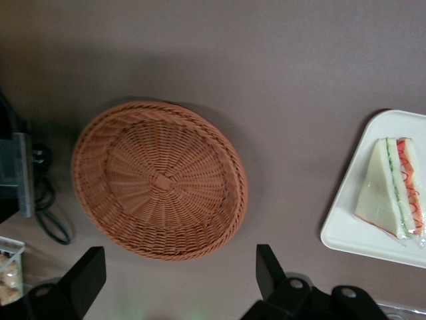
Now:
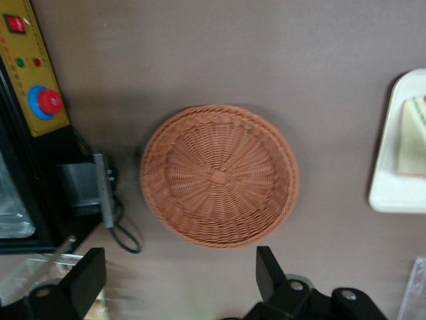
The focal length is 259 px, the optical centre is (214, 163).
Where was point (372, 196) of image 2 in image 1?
[324, 231]
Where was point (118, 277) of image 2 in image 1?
[43, 265]
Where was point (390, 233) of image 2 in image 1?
[335, 270]
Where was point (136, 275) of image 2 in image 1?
[62, 266]
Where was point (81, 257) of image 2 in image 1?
[1, 238]
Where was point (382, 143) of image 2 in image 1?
[345, 180]
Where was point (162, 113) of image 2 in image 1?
[108, 97]
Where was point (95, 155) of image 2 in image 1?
[14, 134]
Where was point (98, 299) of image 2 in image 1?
[14, 286]
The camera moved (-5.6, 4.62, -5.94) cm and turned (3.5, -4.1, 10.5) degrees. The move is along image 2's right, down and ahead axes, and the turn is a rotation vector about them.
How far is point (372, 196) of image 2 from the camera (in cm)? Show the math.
Same point in image 1: (324, 231)
Lens distortion: small
With the camera's turn undone = (324, 231) rotated by (-3.5, 4.1, -10.5) degrees = (361, 227)
Disparity in y = 227 - 196 = 31 px
Pixels from centre = 227 - 163 = 64 px
Depth = (focal length * move down - pixels from centre * move ahead) / disparity = (259 * 4.62 - 64 * (-5.94)) / 31 = (1196.58 - (-380.16)) / 31 = 1576.74 / 31 = 50.9 cm
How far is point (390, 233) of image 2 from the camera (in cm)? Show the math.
Same point in image 1: (335, 270)
Lens distortion: small
With the camera's turn undone = (335, 270) rotated by (-3.5, 4.1, -10.5) degrees = (382, 266)
Disparity in y = 266 - 233 = 33 px
Pixels from centre = 266 - 163 = 103 px
Depth = (focal length * move down - pixels from centre * move ahead) / disparity = (259 * 4.62 - 103 * (-5.94)) / 33 = (1196.58 - (-611.82)) / 33 = 1808.4 / 33 = 54.8 cm
